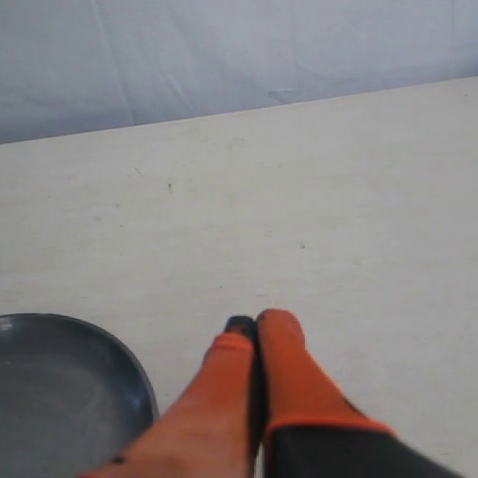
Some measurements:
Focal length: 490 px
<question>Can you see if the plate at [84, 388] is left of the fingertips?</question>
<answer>yes</answer>
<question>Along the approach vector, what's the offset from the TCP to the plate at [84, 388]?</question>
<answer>0.172 m</answer>
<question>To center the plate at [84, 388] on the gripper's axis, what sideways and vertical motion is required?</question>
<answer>left: 0.112 m and down: 0.150 m</answer>
